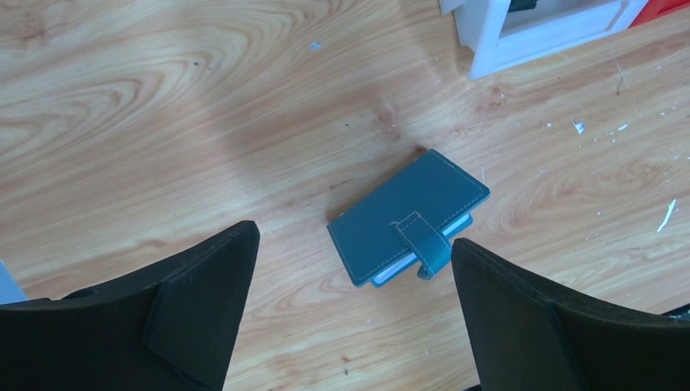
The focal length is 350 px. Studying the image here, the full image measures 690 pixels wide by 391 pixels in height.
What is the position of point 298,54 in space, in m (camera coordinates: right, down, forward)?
(-0.039, -0.107, 0.258)

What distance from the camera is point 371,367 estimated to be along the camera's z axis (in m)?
0.339

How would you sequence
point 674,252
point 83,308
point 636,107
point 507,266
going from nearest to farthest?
point 83,308, point 507,266, point 636,107, point 674,252

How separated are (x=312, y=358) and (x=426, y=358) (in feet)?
0.366

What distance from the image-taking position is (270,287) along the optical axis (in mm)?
304

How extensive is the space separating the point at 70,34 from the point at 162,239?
0.514 feet

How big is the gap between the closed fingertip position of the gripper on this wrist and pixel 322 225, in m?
0.147

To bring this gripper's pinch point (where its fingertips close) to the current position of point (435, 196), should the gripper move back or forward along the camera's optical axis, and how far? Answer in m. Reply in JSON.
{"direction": "forward", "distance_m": 0.086}

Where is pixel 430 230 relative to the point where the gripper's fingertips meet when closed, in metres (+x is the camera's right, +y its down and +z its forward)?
(0.049, 0.001, 0.065)

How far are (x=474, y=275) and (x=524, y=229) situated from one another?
0.750 ft

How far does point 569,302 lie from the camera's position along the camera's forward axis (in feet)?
0.257

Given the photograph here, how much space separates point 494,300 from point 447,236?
0.128 m

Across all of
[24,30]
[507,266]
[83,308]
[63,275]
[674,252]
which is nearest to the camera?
[83,308]

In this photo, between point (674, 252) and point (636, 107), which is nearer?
point (636, 107)

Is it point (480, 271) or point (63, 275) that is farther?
point (63, 275)

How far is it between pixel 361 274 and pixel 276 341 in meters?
0.150

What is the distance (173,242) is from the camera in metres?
0.283

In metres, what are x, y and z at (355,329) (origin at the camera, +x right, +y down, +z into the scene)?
(0.004, 0.121, 0.325)

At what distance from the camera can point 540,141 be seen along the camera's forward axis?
29.9 centimetres

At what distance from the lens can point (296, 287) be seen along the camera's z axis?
1.007 feet

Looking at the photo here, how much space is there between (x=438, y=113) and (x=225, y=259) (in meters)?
0.215

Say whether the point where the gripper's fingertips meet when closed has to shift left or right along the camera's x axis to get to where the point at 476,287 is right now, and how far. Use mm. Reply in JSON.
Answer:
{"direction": "right", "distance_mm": 43}

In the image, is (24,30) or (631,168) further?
(631,168)

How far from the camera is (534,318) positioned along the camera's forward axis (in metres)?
0.081

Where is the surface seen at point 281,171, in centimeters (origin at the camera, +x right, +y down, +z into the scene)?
(-5.5, -2.2, 27.9)

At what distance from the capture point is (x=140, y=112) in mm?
255

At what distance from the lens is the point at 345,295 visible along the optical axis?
314 mm
